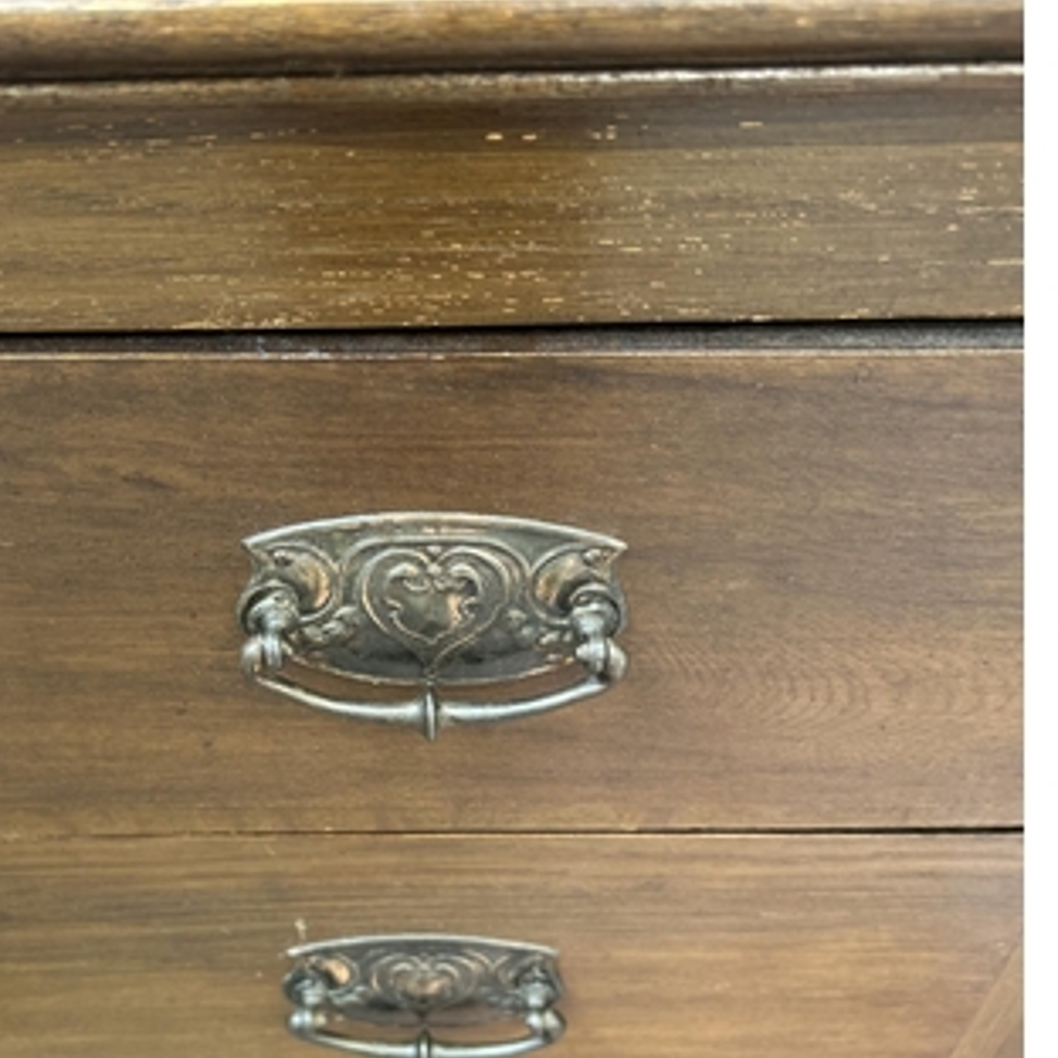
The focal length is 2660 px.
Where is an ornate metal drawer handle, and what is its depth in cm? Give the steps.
Location: (432, 612)
Endpoints: (239, 608), (622, 615)
Span in the image = sqrt((622 - 239)**2 + (615 - 608)**2) = 383 px
Real span ~ 12.9 cm
Distance = focal length * real span / span in the image = 2660 * 12.9 / 383 = 89.6 cm
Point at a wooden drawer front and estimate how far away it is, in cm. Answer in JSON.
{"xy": [133, 517], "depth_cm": 88.8}
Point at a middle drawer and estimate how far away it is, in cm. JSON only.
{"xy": [225, 927], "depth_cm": 103.9}
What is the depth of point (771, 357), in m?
0.846
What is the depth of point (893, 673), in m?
0.929
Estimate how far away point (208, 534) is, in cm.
89.0
